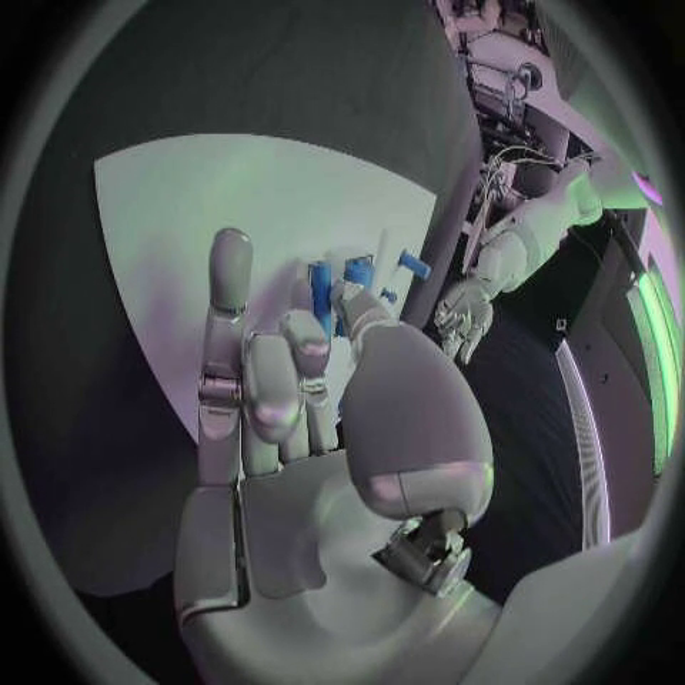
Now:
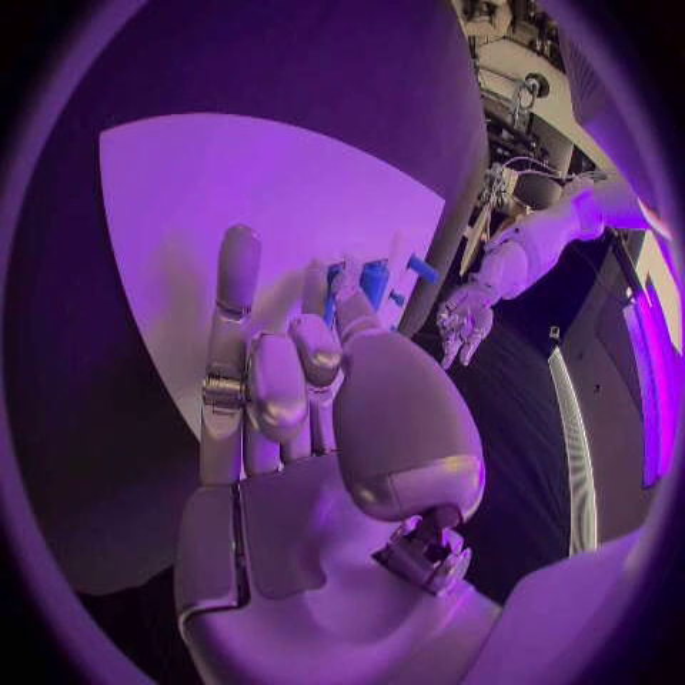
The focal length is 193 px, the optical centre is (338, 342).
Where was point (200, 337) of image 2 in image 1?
[195, 337]
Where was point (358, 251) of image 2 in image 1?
[349, 251]
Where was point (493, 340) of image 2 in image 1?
[495, 336]
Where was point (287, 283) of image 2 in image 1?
[278, 283]
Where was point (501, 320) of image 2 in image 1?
[503, 315]
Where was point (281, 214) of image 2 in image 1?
[268, 217]
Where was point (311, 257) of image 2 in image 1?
[296, 256]
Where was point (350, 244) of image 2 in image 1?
[339, 244]
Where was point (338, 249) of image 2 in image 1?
[328, 248]
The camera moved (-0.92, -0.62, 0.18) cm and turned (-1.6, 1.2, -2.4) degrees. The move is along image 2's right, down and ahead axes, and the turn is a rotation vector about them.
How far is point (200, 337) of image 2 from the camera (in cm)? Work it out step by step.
Same point in image 1: (195, 337)
Lens distortion: too large to triangulate
Depth by eye ≈ 9.2 cm
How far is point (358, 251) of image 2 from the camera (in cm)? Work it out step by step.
Same point in image 1: (349, 251)
Lens distortion: too large to triangulate
Depth by eye ≈ 16.8 cm
